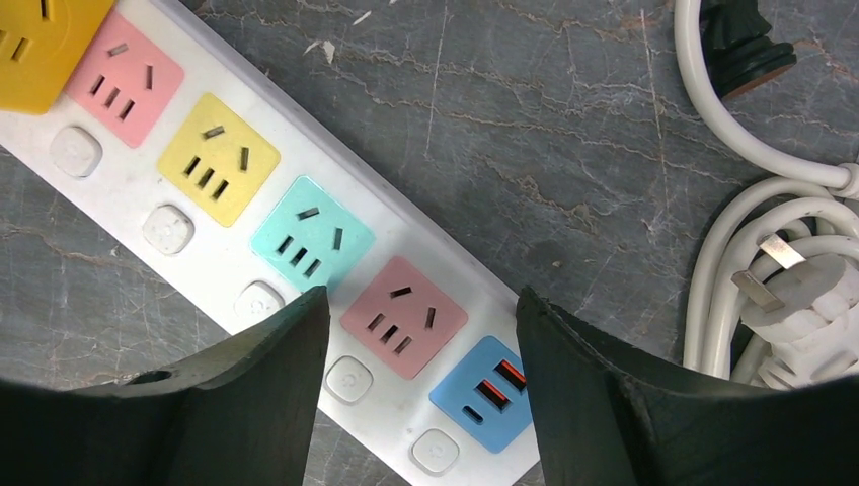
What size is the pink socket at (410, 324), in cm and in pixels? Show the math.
True size ≈ 3.3 cm
Edges: (368, 288), (440, 350)
Apparent size = √((440 - 368)² + (350 - 288)²) = 95 px
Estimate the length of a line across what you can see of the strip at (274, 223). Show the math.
True size ≈ 7.9 cm
Edges: (202, 311), (341, 143)
Apparent size = √((341 - 202)² + (311 - 143)²) = 218 px
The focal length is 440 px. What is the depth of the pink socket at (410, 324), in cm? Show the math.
Depth = focal length · true size / apparent size = 440 · 3.3 / 95 = 15.3 cm
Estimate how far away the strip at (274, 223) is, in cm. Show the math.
Depth = focal length · true size / apparent size = 440 · 7.9 / 218 = 15.9 cm
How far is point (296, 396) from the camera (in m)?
0.109
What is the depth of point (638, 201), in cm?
16.9
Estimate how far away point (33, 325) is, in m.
0.200
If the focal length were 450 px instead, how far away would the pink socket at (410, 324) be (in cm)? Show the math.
Depth = focal length · true size / apparent size = 450 · 3.3 / 95 = 15.6 cm
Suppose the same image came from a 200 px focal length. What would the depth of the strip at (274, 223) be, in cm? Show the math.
Depth = focal length · true size / apparent size = 200 · 7.9 / 218 = 7.2 cm
